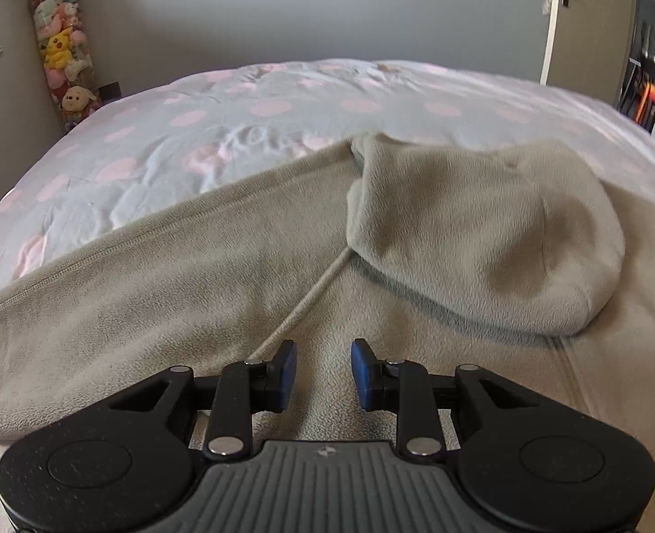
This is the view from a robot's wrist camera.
farther from viewpoint point column 299, row 82 vs the bed at column 234, row 115 ... point column 299, row 82
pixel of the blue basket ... not visible
closest between the fleece hoodie at column 189, row 309 and point column 300, row 467 ... point column 300, row 467
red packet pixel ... red packet not found
